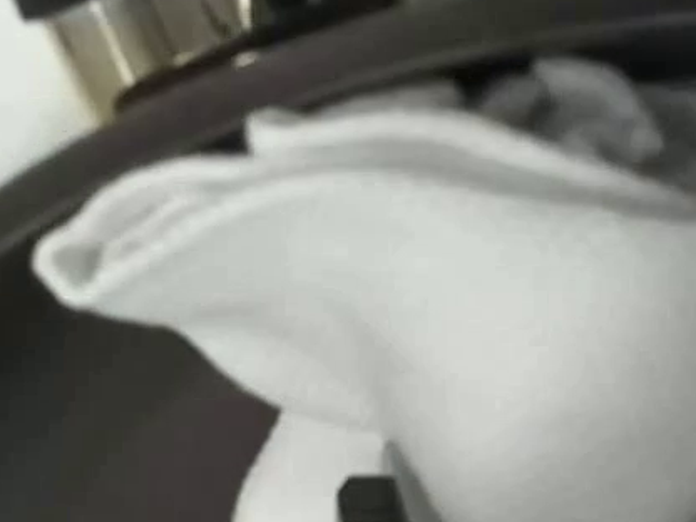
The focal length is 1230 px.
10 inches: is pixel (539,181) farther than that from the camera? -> No.
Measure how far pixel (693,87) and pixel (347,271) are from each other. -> Around 2.0 inches.
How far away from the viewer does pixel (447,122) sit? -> Around 5.7 inches.
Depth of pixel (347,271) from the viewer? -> Around 5.8 inches.
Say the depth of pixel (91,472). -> Around 8.2 inches.
